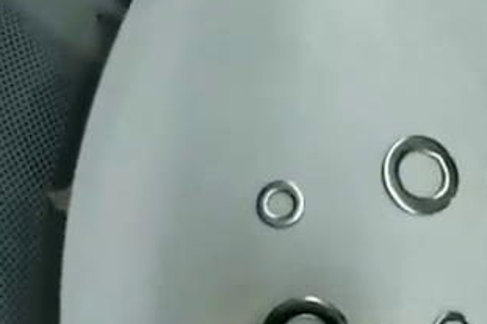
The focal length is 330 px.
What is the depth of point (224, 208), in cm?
13.6
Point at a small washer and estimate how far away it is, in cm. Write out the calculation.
Position in the image: (282, 185)
Edges: (280, 180), (280, 227)
Size in the image = 227 - 180 = 47 px
True size ≈ 1.9 cm
Depth = focal length · true size / size in the image = 330 · 1.9 / 47 = 13.3 cm
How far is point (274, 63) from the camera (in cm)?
15.2
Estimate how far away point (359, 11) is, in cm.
15.9
